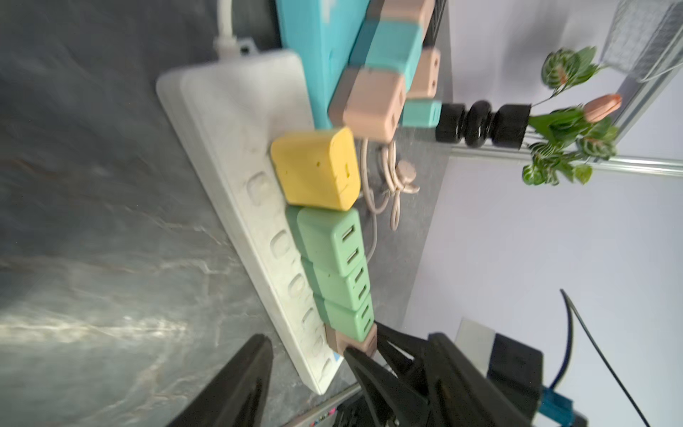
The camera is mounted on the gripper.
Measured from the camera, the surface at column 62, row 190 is 0.097m away.
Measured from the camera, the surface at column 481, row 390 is 0.064m away.
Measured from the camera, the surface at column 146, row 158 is 0.117m away.
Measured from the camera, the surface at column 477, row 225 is 0.752m away.
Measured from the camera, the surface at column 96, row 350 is 0.116m away.
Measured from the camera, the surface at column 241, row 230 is 0.144m away.
